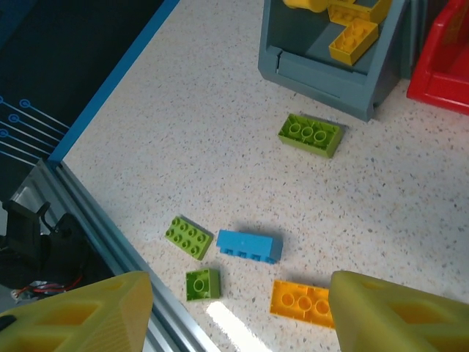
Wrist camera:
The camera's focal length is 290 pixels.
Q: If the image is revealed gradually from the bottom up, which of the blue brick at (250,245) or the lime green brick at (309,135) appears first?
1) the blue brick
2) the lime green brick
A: 1) the blue brick
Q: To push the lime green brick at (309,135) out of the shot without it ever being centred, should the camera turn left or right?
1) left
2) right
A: 1) left
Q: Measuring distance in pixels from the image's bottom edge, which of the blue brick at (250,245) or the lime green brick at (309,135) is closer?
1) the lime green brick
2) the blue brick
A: 2) the blue brick
